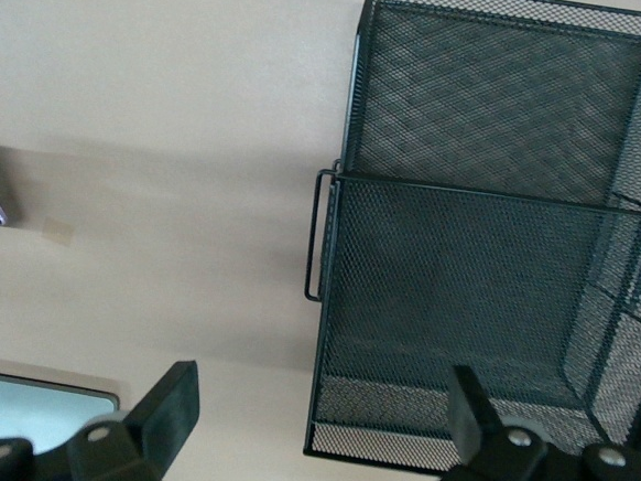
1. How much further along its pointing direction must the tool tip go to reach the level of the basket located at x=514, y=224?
24.5 cm
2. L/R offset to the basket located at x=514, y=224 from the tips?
right 16.5 cm
